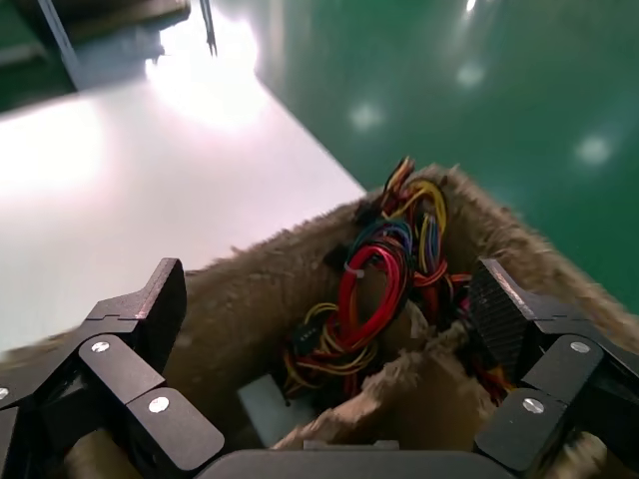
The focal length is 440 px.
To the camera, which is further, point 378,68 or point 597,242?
point 378,68

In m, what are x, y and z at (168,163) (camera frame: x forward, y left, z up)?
(0.723, 0.255, 0.129)

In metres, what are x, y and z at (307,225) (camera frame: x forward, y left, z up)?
(0.286, 0.009, 0.009)

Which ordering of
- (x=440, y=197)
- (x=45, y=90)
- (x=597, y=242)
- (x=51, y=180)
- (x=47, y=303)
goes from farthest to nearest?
(x=45, y=90), (x=597, y=242), (x=51, y=180), (x=47, y=303), (x=440, y=197)

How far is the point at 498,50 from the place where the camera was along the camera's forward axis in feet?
7.136

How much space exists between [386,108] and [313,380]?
5.642 feet

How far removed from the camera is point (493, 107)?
1.902 m

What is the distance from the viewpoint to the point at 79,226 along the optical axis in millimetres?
637

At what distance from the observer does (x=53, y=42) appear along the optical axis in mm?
1352

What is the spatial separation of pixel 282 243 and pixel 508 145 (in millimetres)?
1697

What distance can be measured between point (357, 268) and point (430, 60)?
2.104m

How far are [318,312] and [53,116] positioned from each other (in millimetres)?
756

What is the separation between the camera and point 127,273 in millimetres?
581

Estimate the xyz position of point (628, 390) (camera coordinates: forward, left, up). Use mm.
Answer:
(98, -68, -33)

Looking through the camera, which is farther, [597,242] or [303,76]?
[303,76]

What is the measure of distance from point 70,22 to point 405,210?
1582 millimetres

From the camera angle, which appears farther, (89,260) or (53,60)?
(53,60)

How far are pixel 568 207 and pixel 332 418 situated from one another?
61.82 inches

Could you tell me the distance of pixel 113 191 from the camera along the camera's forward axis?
0.681m

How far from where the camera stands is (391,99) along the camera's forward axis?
193.1 cm

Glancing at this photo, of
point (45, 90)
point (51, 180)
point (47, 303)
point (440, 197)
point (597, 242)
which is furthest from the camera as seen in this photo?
point (45, 90)

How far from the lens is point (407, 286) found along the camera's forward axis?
26.1cm

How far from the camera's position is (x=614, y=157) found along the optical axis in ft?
5.582
